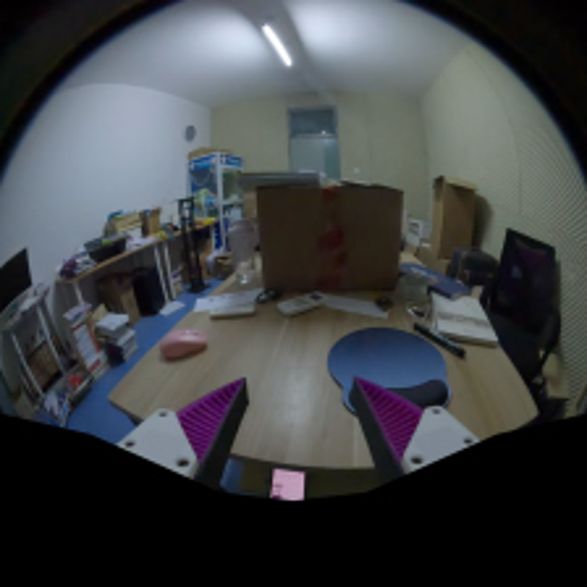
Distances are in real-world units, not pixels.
straight-line distance point (336, 376) to point (454, 163): 124.6in
round blue mat visible: yes
viewer distance to the counter @ (289, 368): 15.3in
estimated depth of the large cardboard box @ (328, 237): 24.3in
